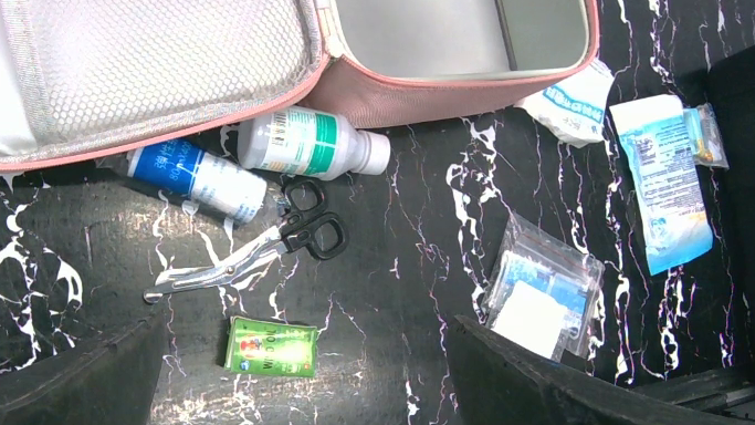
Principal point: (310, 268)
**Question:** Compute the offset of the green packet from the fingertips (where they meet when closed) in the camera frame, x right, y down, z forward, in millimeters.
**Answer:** (-22, 33, 157)

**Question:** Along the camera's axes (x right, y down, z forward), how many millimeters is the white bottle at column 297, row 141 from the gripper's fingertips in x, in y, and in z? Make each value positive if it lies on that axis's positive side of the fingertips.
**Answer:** (-6, -97, 149)

